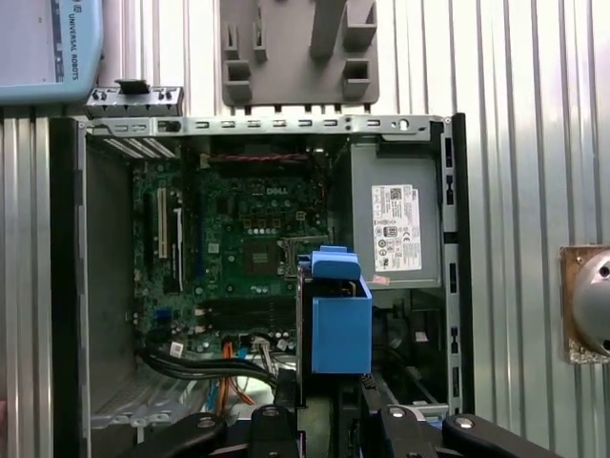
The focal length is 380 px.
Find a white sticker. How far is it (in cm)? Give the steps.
Position in the image: (396, 238)
Edge pixels: (394, 185), (398, 270)
Apparent size = sqrt((398 - 394)**2 + (270 - 185)**2) = 85 px
Real size ~ 7.7 cm
Distance = focal length * real size / apparent size = 380 * 7.7 / 85 = 34.4 cm
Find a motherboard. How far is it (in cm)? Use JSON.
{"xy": [221, 234], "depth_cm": 47.3}
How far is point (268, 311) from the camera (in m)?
0.469
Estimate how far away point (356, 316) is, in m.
0.125
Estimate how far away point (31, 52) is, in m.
0.458
